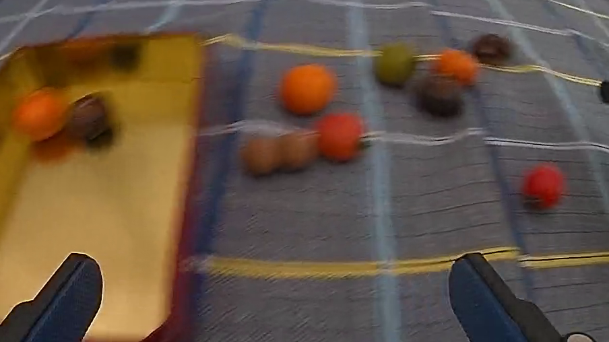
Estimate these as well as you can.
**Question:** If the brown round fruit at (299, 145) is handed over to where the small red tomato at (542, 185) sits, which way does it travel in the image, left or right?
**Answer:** right

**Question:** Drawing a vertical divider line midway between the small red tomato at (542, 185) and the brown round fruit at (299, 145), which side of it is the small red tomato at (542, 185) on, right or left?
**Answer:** right

